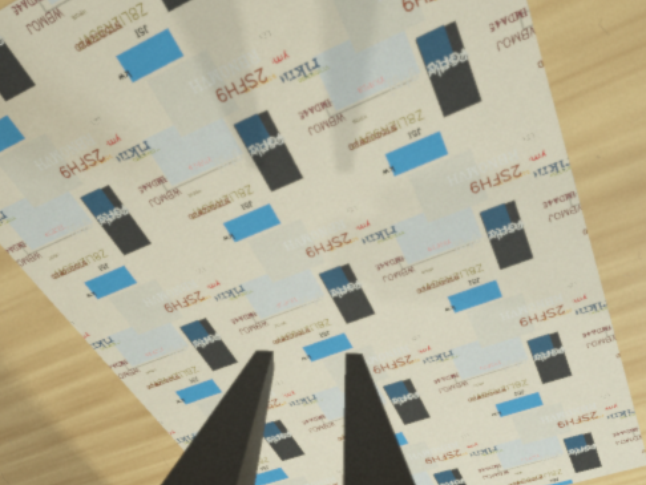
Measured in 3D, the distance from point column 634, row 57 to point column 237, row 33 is 12.7 centimetres.
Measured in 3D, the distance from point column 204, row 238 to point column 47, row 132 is 6.5 centimetres.
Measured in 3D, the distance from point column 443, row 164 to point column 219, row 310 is 10.9 centimetres.
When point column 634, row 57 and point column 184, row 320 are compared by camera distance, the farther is point column 184, row 320.
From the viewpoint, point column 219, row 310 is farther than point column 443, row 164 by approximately 3.7 centimetres.
